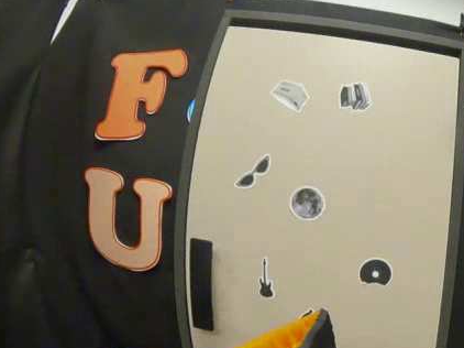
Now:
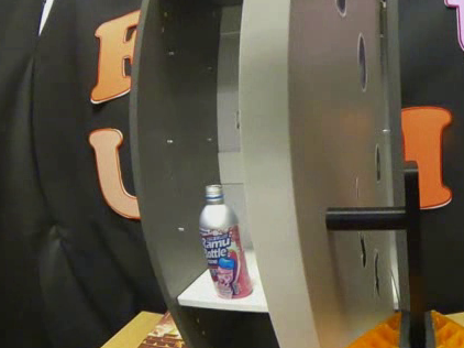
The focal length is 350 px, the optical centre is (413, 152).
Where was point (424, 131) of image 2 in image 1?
hidden
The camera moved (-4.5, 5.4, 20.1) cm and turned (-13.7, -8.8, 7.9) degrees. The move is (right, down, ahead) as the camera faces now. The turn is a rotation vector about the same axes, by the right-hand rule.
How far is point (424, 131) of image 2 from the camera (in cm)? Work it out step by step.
Same point in image 1: hidden, so can't triangulate
Depth: about 87.3 cm
